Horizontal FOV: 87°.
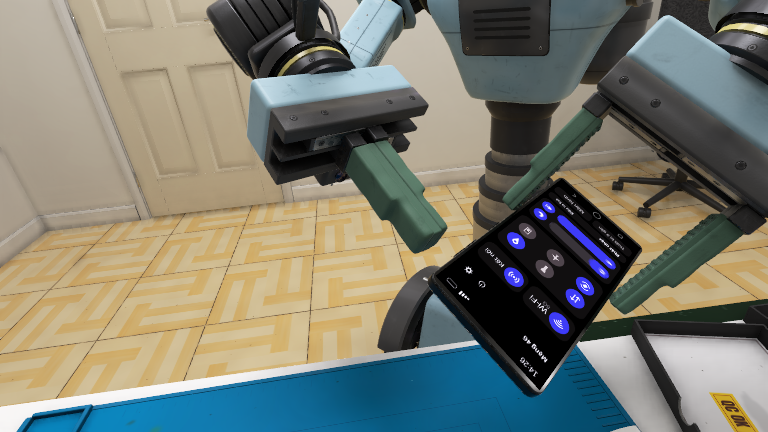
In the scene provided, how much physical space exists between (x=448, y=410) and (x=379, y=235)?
171.6 cm

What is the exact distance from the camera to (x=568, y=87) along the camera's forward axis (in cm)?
62.6

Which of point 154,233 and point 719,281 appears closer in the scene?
point 719,281

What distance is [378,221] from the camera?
214.2cm

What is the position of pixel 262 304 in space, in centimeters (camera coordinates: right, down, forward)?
(-48.4, 35.3, 160.8)

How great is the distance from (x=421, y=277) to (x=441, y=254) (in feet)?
2.441

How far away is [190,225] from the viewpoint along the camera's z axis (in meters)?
2.275

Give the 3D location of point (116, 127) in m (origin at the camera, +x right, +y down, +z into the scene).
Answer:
(-1.423, -0.471, 2.146)

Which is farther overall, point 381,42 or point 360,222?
point 360,222

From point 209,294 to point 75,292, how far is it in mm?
638

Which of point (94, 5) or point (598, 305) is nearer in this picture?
point (598, 305)

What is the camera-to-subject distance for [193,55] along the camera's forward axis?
2029 millimetres

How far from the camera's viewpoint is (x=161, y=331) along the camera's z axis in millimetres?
1515

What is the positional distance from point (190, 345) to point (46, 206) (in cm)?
159.2

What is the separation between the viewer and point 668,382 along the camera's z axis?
292mm

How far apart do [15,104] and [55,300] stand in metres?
1.074

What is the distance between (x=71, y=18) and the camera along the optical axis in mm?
1897

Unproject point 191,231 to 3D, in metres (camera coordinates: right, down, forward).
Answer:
(-1.054, 0.085, 2.210)

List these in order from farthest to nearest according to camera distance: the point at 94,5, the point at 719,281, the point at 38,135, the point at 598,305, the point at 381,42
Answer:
the point at 38,135
the point at 94,5
the point at 719,281
the point at 381,42
the point at 598,305

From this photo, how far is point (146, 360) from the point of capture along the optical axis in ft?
4.559

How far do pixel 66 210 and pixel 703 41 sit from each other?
290.7 centimetres

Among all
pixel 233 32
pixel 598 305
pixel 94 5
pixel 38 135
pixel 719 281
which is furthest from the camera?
pixel 38 135

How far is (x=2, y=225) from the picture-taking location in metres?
2.082
